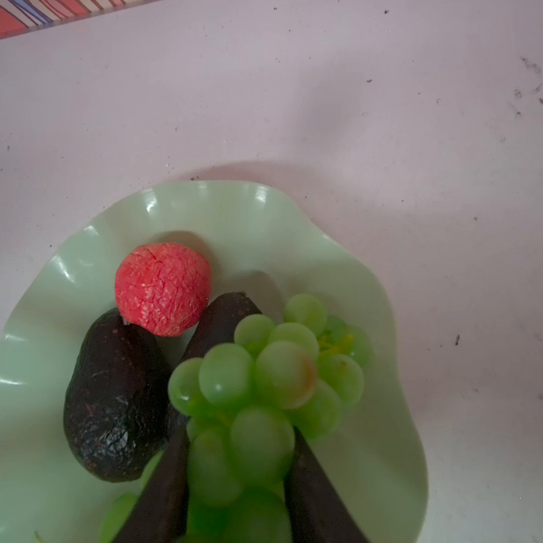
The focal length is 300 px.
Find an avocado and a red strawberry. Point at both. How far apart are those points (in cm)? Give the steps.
Avocado: at (223, 310), depth ≈ 16.7 cm
Red strawberry: at (162, 286), depth ≈ 16.3 cm
Gap across the image ≈ 3.5 cm
Depth gap = 16.7 - 16.3 = 0.4 cm
Distance = √(gap across the image² + depth gap²) = √(3.5² + 0.4²) = 3.5 cm
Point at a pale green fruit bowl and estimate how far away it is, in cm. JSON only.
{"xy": [40, 291], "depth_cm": 19.1}
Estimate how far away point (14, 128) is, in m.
0.334
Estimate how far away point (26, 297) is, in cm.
18.7
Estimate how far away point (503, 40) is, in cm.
22.9
